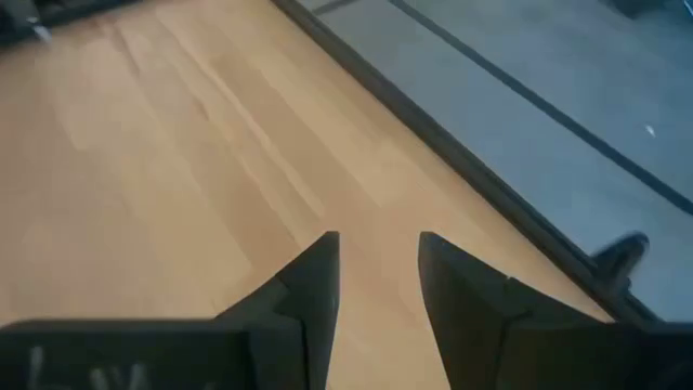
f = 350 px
how far point (575,246) from point (410,311)
A: 7.0 inches B: 3.3 inches
A
how far point (325,119) from point (298,28)
A: 32.8 inches B: 7.4 inches C: 69.1 inches D: 15.6 inches
B
how far point (325,96) from point (300,190)
A: 5.7 inches B: 0.7 inches C: 1.4 inches D: 2.8 inches
A
Point (325,119) vs point (575,246): how much deeper into the scene is the first?
A: 5.8 inches B: 3.6 inches C: 2.3 inches
B
How far is point (300,190) from me, looking through this camera?
A: 15.1 inches B: 7.3 inches
A
